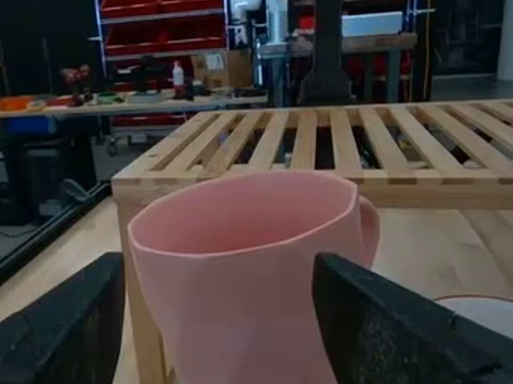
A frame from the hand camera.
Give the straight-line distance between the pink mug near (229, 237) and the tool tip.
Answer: 4.2 in
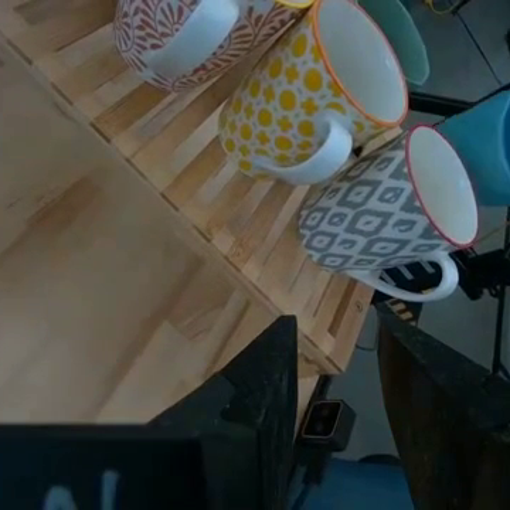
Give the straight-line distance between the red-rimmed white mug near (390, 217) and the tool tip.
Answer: 6.6 in
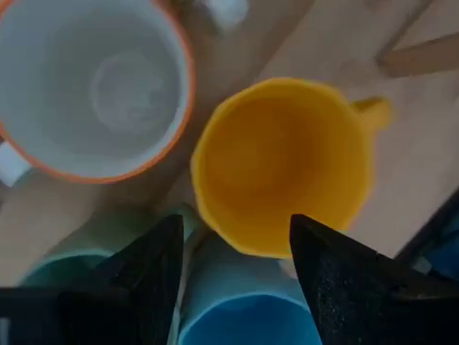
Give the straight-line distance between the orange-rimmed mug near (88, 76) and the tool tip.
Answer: 6.2 in
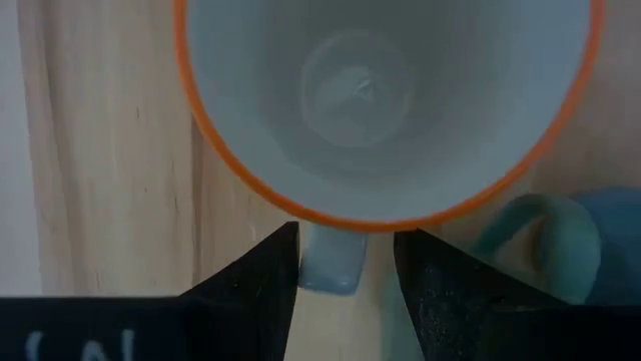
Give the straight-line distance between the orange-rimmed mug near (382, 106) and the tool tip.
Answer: 2.1 in
